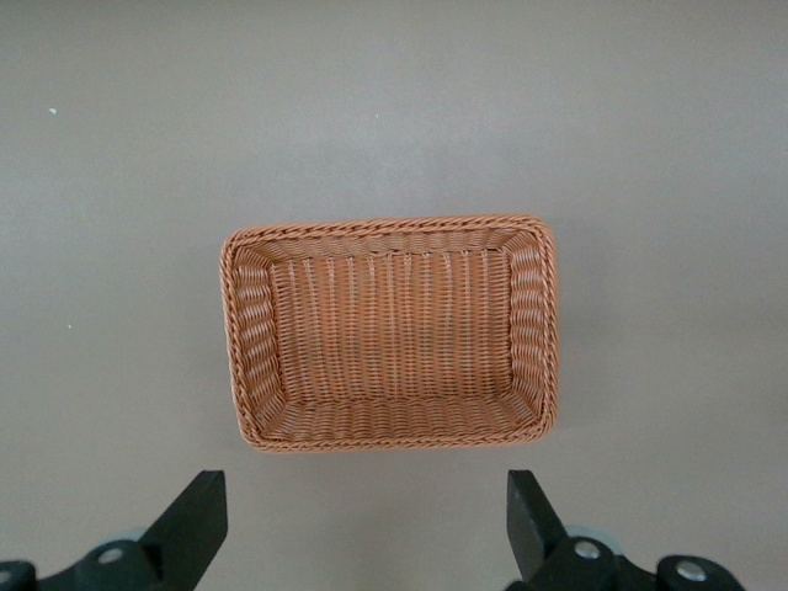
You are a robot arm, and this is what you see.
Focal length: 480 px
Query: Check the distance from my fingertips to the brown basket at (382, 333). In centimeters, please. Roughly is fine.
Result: Estimated at 39 centimeters.
